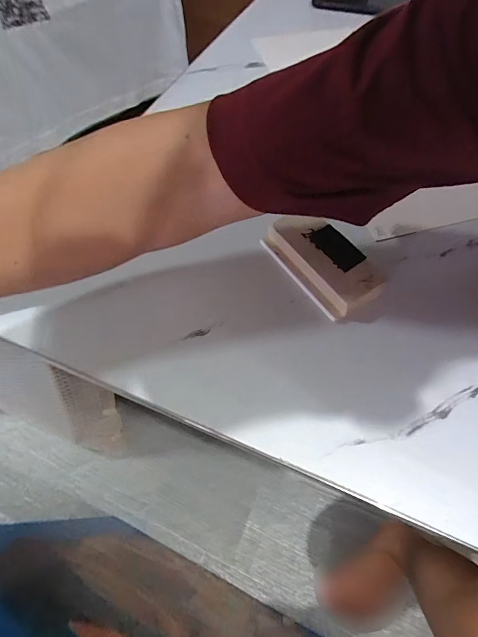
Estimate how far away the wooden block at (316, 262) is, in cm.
30.8
